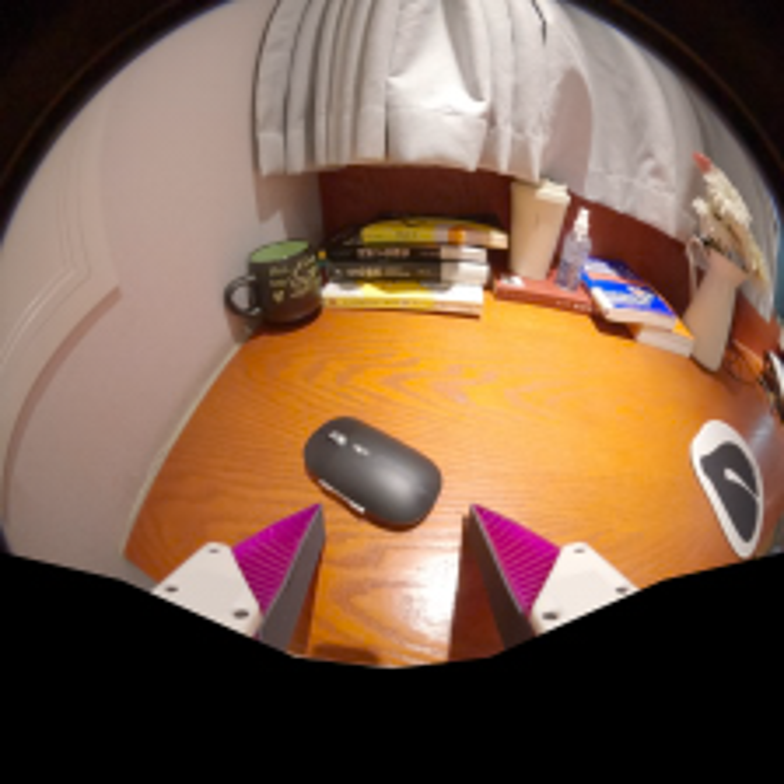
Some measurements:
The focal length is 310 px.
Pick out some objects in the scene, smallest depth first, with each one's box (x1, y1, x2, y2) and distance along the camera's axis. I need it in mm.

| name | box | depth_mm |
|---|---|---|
| black computer mouse | [304, 416, 441, 528] | 195 |
| dark green mug | [224, 242, 322, 326] | 314 |
| white paper cup | [508, 182, 570, 280] | 337 |
| clear spray bottle | [556, 206, 592, 290] | 347 |
| book | [581, 259, 679, 329] | 357 |
| book | [322, 280, 483, 315] | 364 |
| book | [360, 217, 508, 248] | 371 |
| book | [326, 259, 490, 287] | 379 |
| book | [494, 270, 595, 315] | 391 |
| book | [318, 228, 486, 262] | 398 |

